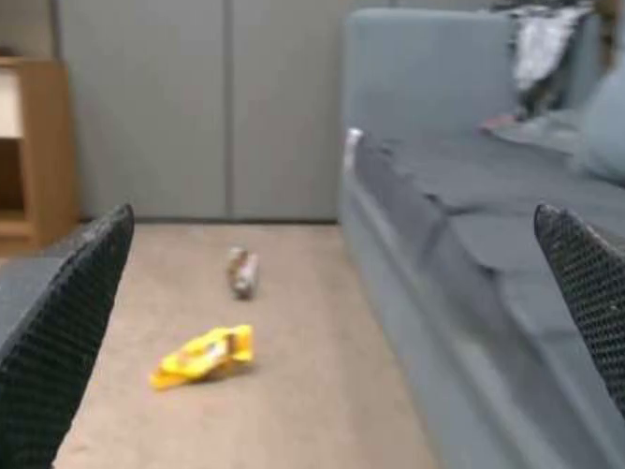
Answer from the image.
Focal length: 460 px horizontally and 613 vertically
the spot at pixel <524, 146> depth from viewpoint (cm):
116
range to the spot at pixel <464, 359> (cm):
54
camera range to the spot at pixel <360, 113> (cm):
139
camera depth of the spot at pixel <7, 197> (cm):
144
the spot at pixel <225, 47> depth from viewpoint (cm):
146
